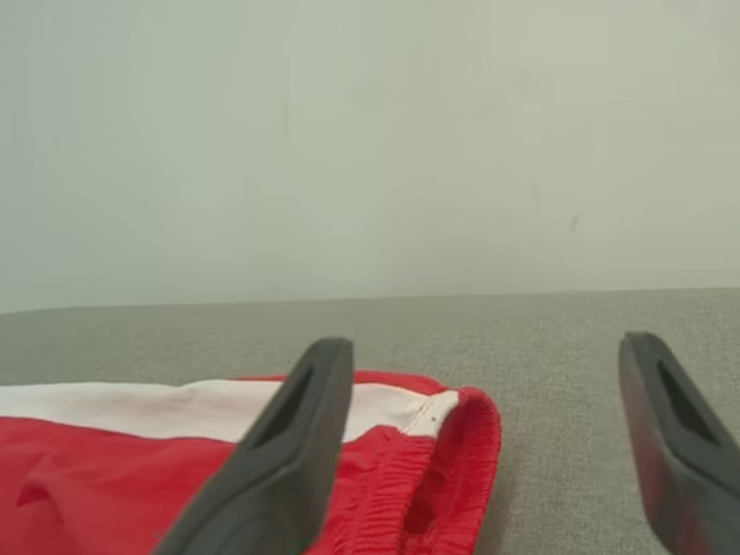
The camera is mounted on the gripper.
The camera is separated from point (452, 56) by 551 mm.
Measured point to point, point (510, 543) and point (298, 494) are 185 mm apart.
Point (298, 494) has a depth from the camera of 84 mm.
Seen from the camera, point (466, 337) lies at a depth of 400 mm.
Between point (510, 543) and point (714, 354), the more distant from the lens is point (714, 354).
In camera coordinates, point (41, 510) has a depth of 281 mm.
